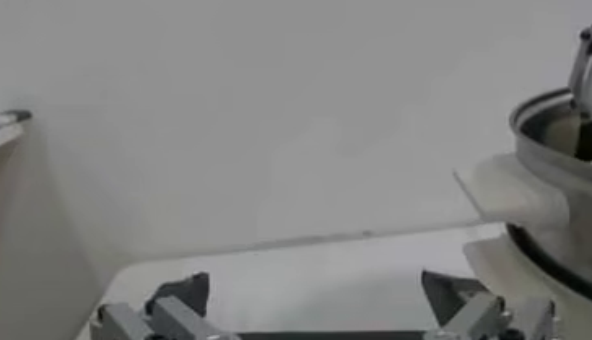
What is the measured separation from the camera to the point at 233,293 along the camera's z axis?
2.046 feet

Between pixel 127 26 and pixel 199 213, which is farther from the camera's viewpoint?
pixel 199 213

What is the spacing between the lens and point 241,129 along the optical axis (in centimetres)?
68.4

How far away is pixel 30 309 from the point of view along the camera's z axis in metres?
0.77

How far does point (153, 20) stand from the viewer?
25.38 inches

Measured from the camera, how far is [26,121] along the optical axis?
684 millimetres

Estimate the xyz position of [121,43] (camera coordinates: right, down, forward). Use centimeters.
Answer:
(-21.6, -15.6, 65.3)

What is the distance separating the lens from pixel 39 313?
0.77 meters

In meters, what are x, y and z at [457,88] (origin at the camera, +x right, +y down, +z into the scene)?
(0.200, -0.100, 0.665)

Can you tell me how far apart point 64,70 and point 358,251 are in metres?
0.43

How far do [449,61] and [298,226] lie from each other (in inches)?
11.29

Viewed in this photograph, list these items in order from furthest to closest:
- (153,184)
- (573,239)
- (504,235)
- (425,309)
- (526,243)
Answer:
(153,184)
(425,309)
(504,235)
(526,243)
(573,239)

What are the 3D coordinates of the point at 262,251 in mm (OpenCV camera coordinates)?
(-45, 108, 716)

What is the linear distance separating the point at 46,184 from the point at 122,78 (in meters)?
0.18

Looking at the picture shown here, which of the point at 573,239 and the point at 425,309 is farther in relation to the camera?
the point at 425,309

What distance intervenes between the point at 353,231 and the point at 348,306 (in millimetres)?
168

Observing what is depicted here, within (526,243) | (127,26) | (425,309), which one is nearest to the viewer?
(526,243)

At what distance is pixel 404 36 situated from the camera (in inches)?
25.46

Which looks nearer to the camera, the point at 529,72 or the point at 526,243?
the point at 526,243

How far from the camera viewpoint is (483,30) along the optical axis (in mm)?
643

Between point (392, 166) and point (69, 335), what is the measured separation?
1.719 ft

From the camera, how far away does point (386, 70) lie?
0.66 m

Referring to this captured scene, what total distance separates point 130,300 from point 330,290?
0.24 m
